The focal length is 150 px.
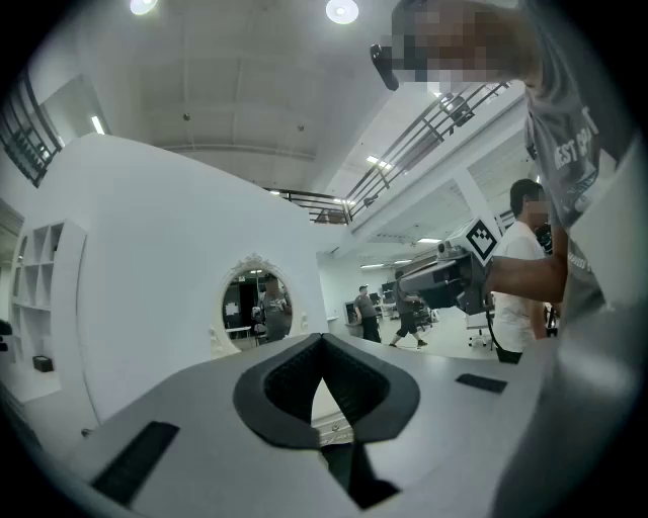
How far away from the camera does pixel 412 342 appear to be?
3138mm

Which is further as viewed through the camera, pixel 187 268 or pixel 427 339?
pixel 427 339

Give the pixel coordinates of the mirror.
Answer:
(255, 307)

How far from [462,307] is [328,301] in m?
3.622

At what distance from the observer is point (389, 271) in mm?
5193

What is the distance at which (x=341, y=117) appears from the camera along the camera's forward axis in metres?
2.981

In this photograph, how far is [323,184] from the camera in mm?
4880

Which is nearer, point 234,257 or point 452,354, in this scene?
point 234,257

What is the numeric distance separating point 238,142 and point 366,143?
367.9cm

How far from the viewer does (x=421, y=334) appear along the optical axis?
3414 millimetres

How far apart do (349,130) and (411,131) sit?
6.140 ft

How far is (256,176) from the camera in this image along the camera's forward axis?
15.417 ft

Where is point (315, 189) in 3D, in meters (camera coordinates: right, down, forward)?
(-0.258, -2.435, 5.152)

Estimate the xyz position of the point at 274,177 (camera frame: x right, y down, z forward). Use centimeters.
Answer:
(-169.8, -287.4, 494.4)

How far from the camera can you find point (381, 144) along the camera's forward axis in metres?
3.542

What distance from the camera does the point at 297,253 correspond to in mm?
1116

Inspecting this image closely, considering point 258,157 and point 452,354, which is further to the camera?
point 258,157

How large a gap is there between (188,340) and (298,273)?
815 mm
